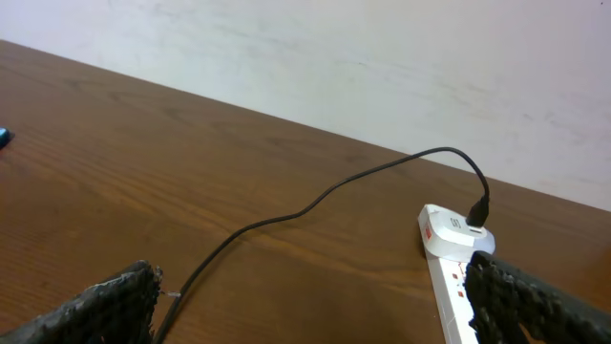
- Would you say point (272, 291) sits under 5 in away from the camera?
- no
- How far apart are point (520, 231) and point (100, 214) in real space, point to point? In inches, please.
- I'd say 21.8 in.
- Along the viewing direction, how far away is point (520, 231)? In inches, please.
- 18.1 in or so.
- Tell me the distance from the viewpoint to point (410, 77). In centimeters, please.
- The depth is 54.9 cm.
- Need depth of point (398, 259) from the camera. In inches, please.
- Approximately 13.9 in.
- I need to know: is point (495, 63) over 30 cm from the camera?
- yes
